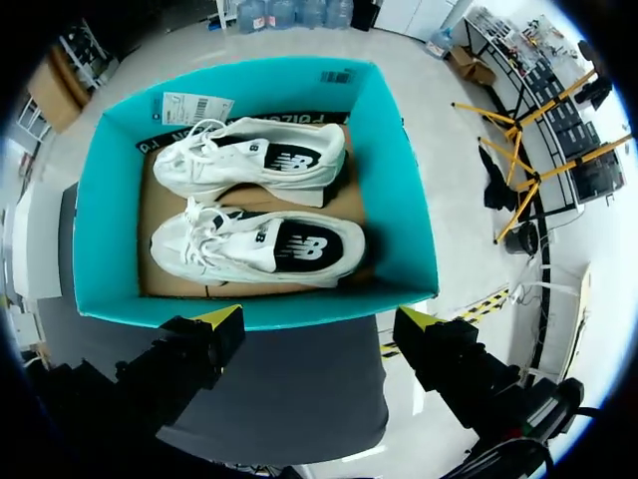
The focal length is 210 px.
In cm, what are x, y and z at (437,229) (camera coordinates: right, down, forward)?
(74.3, -4.2, 120.1)

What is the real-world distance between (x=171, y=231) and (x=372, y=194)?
27.3cm

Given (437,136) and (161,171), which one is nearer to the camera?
(161,171)

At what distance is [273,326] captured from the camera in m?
0.139

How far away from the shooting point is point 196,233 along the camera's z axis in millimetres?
205

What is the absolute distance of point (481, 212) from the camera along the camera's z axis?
50.50 inches

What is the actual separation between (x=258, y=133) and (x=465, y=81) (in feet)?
9.208

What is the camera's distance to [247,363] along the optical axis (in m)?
0.272

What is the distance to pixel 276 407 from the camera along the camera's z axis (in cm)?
26.4

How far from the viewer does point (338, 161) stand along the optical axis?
0.740 ft

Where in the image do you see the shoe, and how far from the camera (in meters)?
[249,243], 0.195 meters

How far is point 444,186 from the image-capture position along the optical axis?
125.4 cm

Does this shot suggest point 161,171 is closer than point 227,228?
No

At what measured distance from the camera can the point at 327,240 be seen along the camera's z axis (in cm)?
20.6

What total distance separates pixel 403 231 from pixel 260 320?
0.540 ft

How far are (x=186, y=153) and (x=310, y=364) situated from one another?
34.5cm

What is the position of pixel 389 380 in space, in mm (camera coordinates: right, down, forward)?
(433, 914, 1048)

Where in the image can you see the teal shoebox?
(96, 200)

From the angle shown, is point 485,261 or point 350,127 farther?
point 485,261
